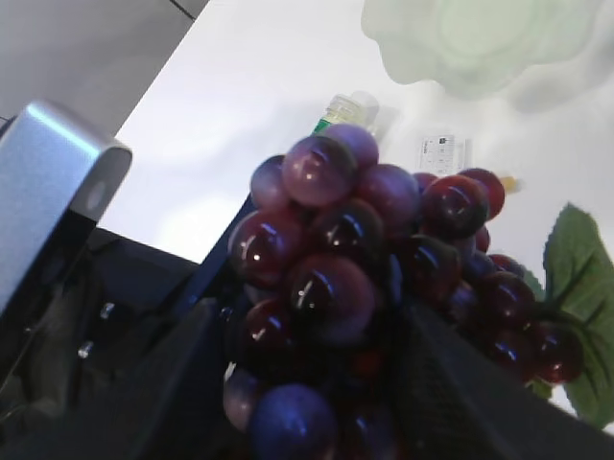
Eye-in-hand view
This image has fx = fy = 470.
Estimate the camera's range to the point at <508, 254>.
about 404 millimetres
Tell me the distance from the viewpoint to the point at <366, 365>.
about 108 millimetres
How far off is the point at <434, 295> from whoever took this picture?
about 113 millimetres
